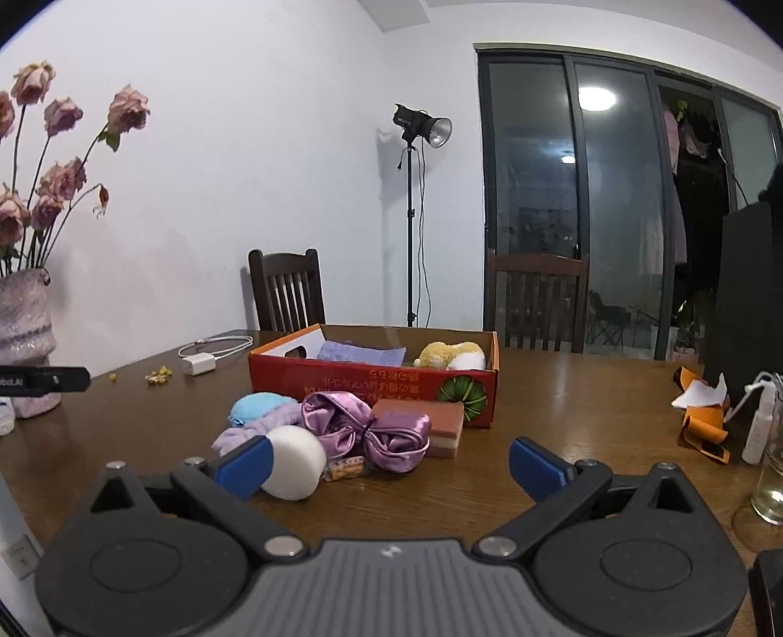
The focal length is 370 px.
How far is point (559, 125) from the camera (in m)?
1.71
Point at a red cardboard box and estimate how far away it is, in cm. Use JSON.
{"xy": [284, 366], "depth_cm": 45.8}
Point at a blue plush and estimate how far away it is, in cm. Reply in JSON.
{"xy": [254, 405], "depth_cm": 39.1}
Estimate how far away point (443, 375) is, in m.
0.41
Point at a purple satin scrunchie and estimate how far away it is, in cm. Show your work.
Pixel: (395, 441)
Edge pixels: (303, 418), (428, 443)
Size in pixels = √((428 - 303)² + (443 - 418)²) = 127 px
True size ≈ 11.5 cm
Depth = focal length · true size / size in pixels = 370 · 11.5 / 127 = 33.5 cm
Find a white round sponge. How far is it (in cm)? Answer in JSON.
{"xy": [300, 456], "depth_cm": 27.0}
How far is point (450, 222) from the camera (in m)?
1.98
